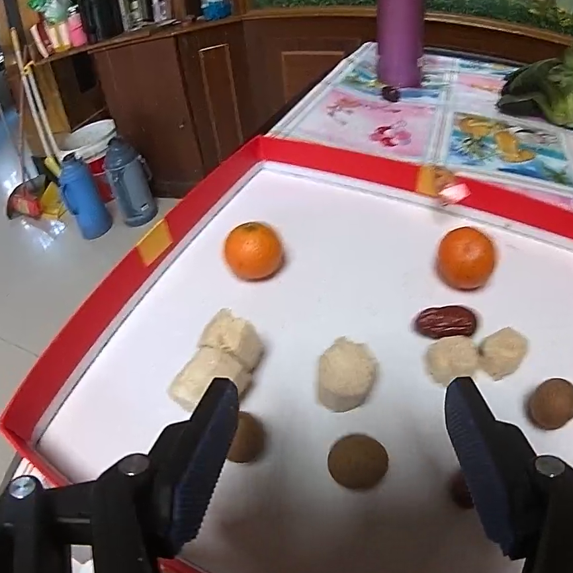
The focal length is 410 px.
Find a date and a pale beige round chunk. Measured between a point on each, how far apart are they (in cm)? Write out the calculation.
Date: pixel (452, 320), depth ≈ 18.9 cm
Pale beige round chunk: pixel (452, 356), depth ≈ 17.3 cm
Difference in the image plane ≈ 1.5 cm
Depth difference = 18.9 - 17.3 = 1.6 cm
Distance = √(difference in the image plane² + depth difference²) = √(1.5² + 1.6²) = 2.2 cm
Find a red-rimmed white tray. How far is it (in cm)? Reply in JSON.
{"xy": [390, 571], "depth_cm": 12.3}
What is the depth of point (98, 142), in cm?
137.1
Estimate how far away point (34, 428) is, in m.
0.14
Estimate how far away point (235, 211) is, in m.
0.27
